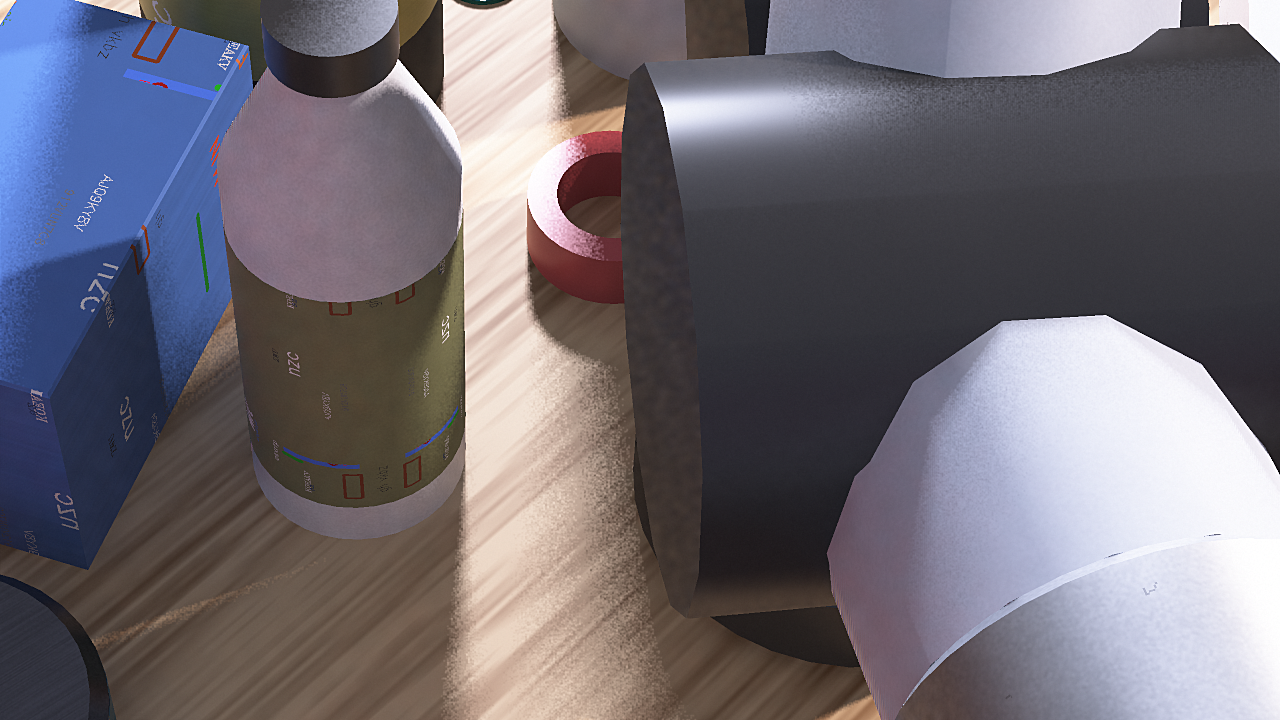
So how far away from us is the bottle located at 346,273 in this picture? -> roughly 59.7 centimetres
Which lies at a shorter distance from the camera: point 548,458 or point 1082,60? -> point 1082,60
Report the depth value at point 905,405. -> roughly 37.2 centimetres
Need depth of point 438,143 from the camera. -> roughly 59.9 centimetres
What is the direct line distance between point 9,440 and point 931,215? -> roughly 32.9 centimetres
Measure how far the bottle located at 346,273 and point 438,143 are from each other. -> roughly 3.7 centimetres
